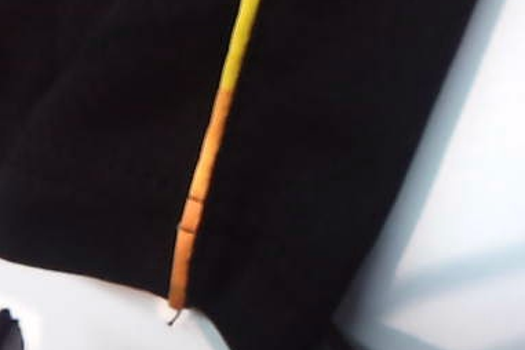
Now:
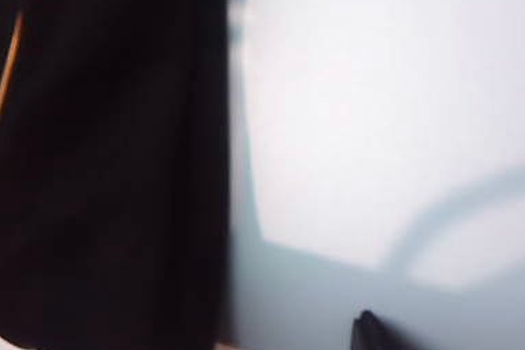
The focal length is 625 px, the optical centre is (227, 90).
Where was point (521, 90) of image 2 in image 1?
out of view
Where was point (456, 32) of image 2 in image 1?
out of view
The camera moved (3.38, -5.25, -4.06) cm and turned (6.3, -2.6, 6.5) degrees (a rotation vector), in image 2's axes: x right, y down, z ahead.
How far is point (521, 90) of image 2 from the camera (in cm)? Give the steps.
In image 1: out of view, so can't triangulate
Depth ≈ 9.4 cm
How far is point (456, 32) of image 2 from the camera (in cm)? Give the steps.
In image 1: out of view, so can't triangulate
Depth ≈ 9.9 cm
